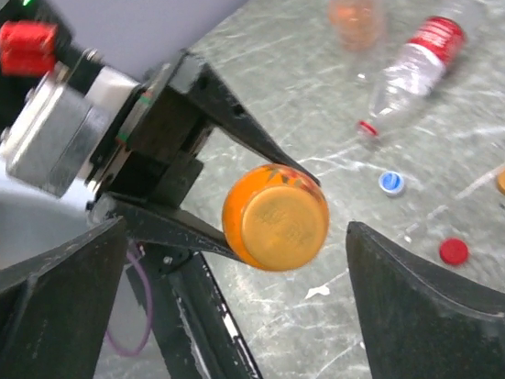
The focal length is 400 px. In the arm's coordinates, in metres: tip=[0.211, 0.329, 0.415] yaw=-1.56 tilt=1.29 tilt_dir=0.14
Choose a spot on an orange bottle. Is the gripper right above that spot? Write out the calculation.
Orange bottle: at (276, 210)
Where the gripper would land: (373, 306)
Error right in the image ≈ -0.002 m
Error up in the image ≈ 0.022 m
Image right, in the arm's axes = (cos(yaw), sin(yaw)) = (cos(-1.56), sin(-1.56)) = (0.011, -1.000)
Image up, in the arm's axes = (-sin(yaw), cos(yaw)) = (1.000, 0.011)
Move = error right * image right + error up * image up = -0.002 * (0.011, -1.000) + 0.022 * (1.000, 0.011) = (0.022, 0.002) m
Goal = tip + move = (0.211, 0.329) + (0.022, 0.002) = (0.233, 0.331) m
Length of the move = sqrt(0.022^2 + 0.002^2) = 0.022 m
Lined up (within 0.02 m)? 0.022 >= 0.02, so no
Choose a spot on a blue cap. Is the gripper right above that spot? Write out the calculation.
Blue cap: at (389, 181)
Where the gripper would land: (373, 306)
Error right in the image ≈ 0.040 m
Error up in the image ≈ 0.155 m
Image right, in the arm's axes = (cos(yaw), sin(yaw)) = (cos(-1.56), sin(-1.56)) = (0.011, -1.000)
Image up, in the arm's axes = (-sin(yaw), cos(yaw)) = (1.000, 0.011)
Move = error right * image right + error up * image up = 0.040 * (0.011, -1.000) + 0.155 * (1.000, 0.011) = (0.155, -0.038) m
Goal = tip + move = (0.211, 0.329) + (0.155, -0.038) = (0.366, 0.291) m
Length of the move = sqrt(0.155^2 + (-0.038)^2) = 0.160 m
Lined up (within 0.02 m)? 0.160 >= 0.02, so no
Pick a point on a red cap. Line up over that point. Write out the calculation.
Red cap: at (455, 251)
Where the gripper would land: (373, 306)
Error right in the image ≈ 0.102 m
Error up in the image ≈ 0.059 m
Image right, in the arm's axes = (cos(yaw), sin(yaw)) = (cos(-1.56), sin(-1.56)) = (0.011, -1.000)
Image up, in the arm's axes = (-sin(yaw), cos(yaw)) = (1.000, 0.011)
Move = error right * image right + error up * image up = 0.102 * (0.011, -1.000) + 0.059 * (1.000, 0.011) = (0.060, -0.101) m
Goal = tip + move = (0.211, 0.329) + (0.060, -0.101) = (0.271, 0.228) m
Length of the move = sqrt(0.060^2 + (-0.101)^2) = 0.117 m
Lined up before moving (within 0.02 m)? 0.117 >= 0.02, so no
